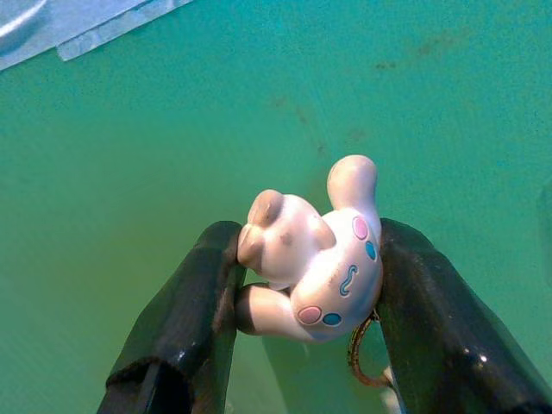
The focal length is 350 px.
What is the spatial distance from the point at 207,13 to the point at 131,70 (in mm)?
29

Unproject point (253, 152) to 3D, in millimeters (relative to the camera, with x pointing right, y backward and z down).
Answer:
(-9, -121, -18)

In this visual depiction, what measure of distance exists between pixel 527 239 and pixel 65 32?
0.175 meters

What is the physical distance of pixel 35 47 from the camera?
0.346 ft

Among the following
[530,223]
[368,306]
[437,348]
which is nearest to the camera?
[437,348]

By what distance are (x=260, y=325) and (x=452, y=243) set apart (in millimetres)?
88

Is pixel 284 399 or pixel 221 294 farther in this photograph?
pixel 284 399

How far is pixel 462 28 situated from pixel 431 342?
9.9cm

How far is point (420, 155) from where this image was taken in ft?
0.404

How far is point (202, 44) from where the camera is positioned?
4.26 inches

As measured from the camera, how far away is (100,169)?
0.120m

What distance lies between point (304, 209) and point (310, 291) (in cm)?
1.9

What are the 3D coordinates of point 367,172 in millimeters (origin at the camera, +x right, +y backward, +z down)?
(22, -87, -8)

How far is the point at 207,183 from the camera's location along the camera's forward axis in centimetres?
12.3

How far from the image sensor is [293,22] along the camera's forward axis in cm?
10.8

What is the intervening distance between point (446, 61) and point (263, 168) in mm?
69

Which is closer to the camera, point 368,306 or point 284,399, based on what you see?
point 368,306

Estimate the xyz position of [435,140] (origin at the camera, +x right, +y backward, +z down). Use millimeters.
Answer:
(54, -122, -23)

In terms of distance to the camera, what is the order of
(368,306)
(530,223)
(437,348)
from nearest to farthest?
1. (437,348)
2. (368,306)
3. (530,223)

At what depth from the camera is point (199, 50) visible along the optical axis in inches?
4.28

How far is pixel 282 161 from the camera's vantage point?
0.122 meters

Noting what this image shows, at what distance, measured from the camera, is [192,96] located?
11.3 centimetres

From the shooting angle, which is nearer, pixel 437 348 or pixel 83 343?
pixel 437 348
